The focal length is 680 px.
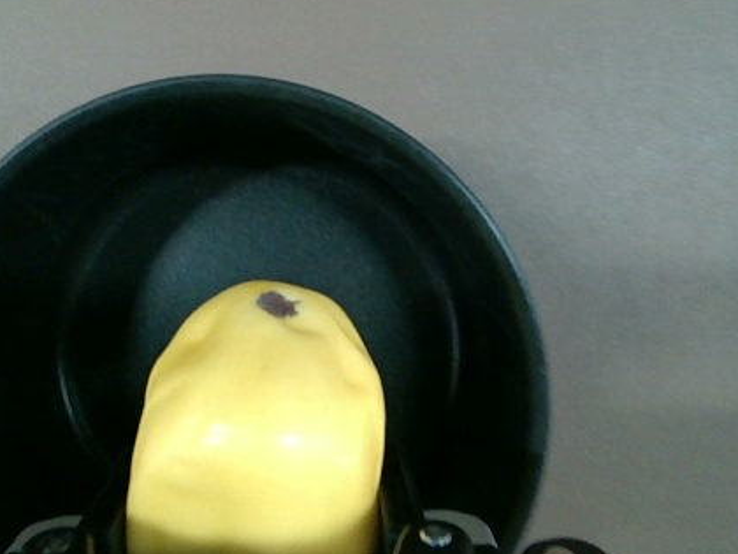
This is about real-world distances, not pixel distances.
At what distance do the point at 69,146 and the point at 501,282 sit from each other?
123mm

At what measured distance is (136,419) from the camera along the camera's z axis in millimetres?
254

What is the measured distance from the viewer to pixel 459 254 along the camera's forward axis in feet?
0.768

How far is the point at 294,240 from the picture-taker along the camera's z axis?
25.4 centimetres

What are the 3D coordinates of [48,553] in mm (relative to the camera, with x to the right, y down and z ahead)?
(-53, 46, 111)

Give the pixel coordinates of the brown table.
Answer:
(656, 18)

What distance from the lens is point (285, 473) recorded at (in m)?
0.111

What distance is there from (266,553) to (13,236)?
5.35 inches

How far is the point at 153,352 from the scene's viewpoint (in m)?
0.260

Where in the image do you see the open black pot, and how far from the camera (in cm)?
[6, 313], 21.3 cm

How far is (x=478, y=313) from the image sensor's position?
236mm

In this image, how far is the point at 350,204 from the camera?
0.252 meters

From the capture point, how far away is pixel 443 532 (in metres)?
0.120

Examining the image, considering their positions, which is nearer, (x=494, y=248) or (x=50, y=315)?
(x=494, y=248)

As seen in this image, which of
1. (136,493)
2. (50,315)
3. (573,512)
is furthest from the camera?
(573,512)

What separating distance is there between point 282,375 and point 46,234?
0.460 ft

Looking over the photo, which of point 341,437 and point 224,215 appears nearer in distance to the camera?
point 341,437

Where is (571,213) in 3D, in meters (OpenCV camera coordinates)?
(0.075, -0.024, 0.258)

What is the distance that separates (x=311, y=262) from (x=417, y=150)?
9.4 cm

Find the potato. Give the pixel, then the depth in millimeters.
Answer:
[255, 482], 110 millimeters
